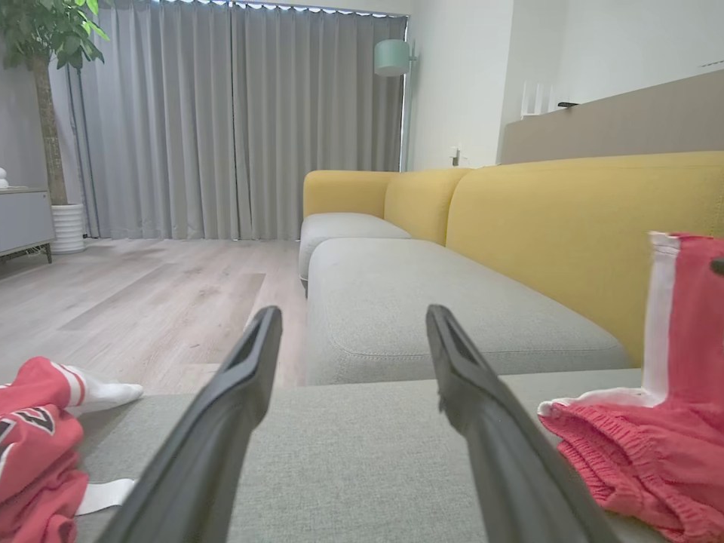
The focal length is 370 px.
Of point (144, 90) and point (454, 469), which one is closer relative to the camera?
point (454, 469)

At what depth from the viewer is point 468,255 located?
1450 mm

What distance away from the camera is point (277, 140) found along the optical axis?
350.6 cm

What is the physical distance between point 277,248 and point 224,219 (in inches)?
28.92

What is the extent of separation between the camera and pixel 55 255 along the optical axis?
263.4 cm

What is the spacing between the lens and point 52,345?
1265 millimetres

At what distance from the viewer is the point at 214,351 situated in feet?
4.202

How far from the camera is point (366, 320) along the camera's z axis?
673mm

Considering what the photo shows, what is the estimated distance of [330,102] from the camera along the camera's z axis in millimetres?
3521

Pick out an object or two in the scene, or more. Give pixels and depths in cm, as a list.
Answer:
- shorts (720, 408): 28.6 cm

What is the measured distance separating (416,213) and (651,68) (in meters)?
1.115

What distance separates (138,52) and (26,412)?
3948 mm

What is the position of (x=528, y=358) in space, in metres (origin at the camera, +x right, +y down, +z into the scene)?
(0.277, 0.146, 0.614)

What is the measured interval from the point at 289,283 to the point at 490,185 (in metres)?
1.276

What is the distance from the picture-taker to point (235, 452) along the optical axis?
68mm

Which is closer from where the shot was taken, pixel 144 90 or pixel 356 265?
pixel 356 265

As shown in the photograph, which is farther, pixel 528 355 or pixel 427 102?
pixel 427 102

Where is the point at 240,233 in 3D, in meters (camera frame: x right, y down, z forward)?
(-1.196, -0.374, 3.612)
